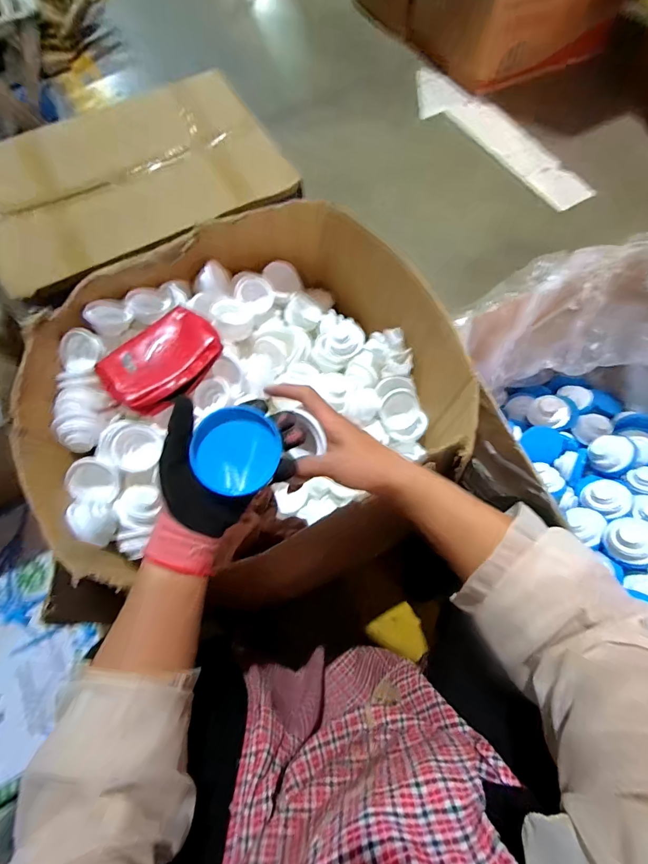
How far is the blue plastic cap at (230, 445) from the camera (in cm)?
36.6
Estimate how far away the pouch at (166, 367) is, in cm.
62.8
